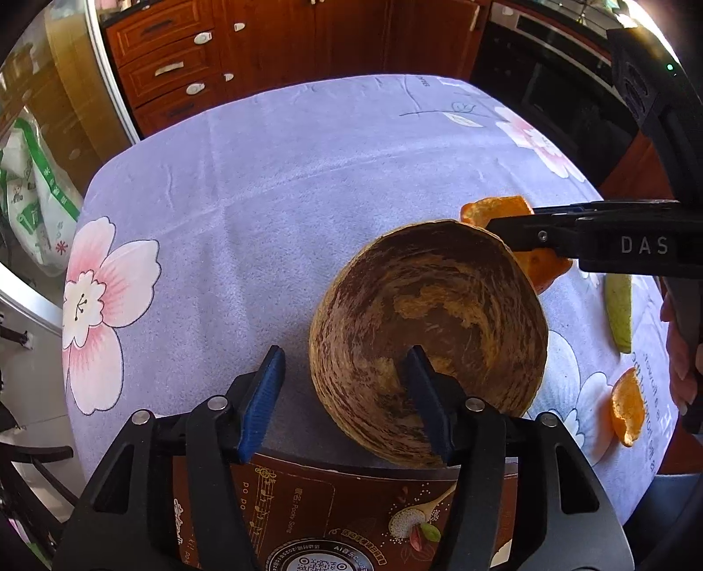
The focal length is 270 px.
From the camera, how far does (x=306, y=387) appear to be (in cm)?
12.1

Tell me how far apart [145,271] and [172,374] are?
0.075m

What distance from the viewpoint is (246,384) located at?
8.8 cm

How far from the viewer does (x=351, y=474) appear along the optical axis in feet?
0.274

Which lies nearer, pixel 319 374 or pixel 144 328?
pixel 319 374

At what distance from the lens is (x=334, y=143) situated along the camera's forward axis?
206mm

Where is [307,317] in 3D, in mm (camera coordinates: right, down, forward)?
(-18, 17, 136)

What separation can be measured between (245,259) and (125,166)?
0.712 feet

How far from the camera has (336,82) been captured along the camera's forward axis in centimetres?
27.3

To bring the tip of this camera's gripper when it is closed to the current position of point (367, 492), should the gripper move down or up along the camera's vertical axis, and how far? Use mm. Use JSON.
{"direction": "down", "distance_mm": 43}

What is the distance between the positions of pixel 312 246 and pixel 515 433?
137mm

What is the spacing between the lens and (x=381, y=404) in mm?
111

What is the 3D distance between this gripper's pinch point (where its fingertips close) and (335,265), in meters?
0.051

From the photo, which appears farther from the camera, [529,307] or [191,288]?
[191,288]

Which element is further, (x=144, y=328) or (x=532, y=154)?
(x=532, y=154)

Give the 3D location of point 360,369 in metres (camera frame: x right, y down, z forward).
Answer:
(0.008, 0.038, 0.118)

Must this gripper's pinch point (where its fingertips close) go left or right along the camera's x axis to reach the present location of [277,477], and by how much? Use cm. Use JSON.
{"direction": "left", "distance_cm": 2.4}

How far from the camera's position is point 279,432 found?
0.110 meters

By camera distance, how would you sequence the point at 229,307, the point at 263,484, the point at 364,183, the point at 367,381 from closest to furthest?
the point at 263,484
the point at 367,381
the point at 229,307
the point at 364,183

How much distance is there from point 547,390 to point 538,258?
0.082 meters

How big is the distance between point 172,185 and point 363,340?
19.4 cm

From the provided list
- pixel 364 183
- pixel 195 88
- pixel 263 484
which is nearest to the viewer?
pixel 263 484

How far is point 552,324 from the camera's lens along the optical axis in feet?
0.456

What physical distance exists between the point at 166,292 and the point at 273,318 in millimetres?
72

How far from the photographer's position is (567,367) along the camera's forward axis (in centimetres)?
12.5

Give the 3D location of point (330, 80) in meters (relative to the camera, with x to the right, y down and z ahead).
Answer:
(-0.017, -0.263, 0.275)

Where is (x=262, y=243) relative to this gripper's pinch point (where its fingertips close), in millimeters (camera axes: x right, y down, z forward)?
(-48, -60, 26)
